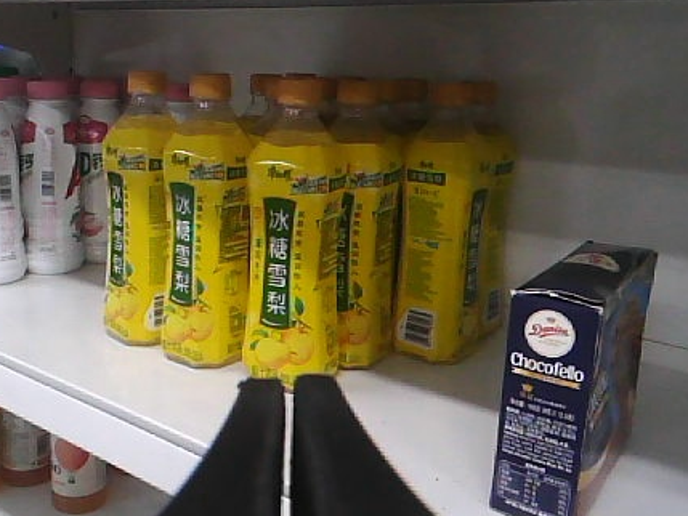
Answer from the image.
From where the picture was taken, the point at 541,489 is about 40.8 cm away.
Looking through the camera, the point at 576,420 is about 39.2 cm away.
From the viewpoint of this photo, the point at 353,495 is 8.4 cm away.
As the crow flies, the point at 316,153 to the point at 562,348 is 21.0 cm.
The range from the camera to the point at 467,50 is 68.7 cm.
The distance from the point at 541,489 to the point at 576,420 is 4.3 cm.
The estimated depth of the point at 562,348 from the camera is 38.8 cm.
